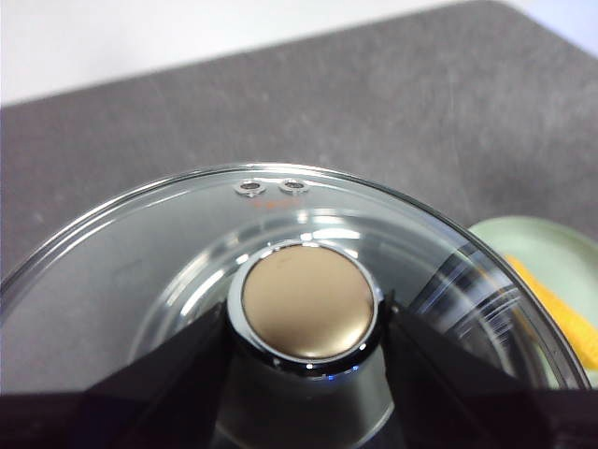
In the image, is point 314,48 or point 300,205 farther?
point 314,48

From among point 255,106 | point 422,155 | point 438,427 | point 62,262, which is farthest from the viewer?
point 255,106

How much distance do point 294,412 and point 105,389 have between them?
0.183ft

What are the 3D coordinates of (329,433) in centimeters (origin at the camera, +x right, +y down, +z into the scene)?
(0.7, 5.8, 11.9)

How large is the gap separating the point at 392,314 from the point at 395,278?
0.210ft

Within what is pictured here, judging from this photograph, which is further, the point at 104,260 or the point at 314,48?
the point at 314,48

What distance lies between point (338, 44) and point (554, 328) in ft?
2.30

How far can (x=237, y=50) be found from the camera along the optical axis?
0.71 m

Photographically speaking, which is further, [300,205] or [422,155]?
[422,155]

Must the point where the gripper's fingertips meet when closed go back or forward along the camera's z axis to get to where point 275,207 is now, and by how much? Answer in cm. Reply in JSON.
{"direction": "forward", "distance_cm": 5.5}

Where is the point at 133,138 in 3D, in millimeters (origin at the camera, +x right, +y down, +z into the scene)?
(-231, -115, 570)

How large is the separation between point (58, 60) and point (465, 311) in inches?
24.82

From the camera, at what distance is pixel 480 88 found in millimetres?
687

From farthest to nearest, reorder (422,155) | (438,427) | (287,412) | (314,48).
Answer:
1. (314,48)
2. (422,155)
3. (287,412)
4. (438,427)

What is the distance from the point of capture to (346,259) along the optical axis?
0.389 ft

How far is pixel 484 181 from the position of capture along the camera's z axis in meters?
0.55

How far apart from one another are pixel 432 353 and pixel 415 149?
1.721 ft

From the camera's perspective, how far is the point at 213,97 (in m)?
0.64

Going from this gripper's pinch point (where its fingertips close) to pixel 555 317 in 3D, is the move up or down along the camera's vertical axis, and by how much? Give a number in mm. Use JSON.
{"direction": "down", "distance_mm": 58}

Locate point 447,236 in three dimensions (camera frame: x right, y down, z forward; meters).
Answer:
(0.061, 0.005, 0.182)

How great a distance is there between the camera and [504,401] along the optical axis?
0.211ft

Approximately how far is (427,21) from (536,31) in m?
0.21

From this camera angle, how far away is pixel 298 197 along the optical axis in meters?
0.19

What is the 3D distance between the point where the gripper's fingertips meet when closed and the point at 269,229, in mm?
59

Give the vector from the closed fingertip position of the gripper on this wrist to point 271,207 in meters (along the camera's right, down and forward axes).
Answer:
(-0.015, -0.035, 0.055)

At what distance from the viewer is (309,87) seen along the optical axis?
66.8cm

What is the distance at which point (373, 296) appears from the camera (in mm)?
111
